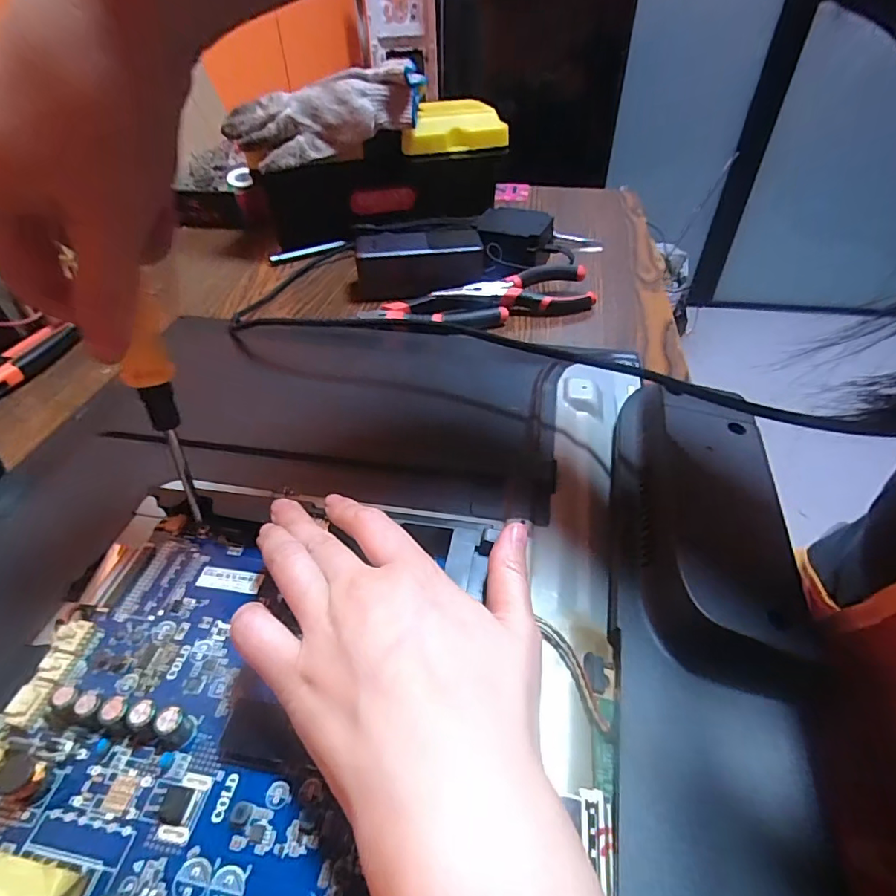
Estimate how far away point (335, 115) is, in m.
0.51
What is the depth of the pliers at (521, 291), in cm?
50.2
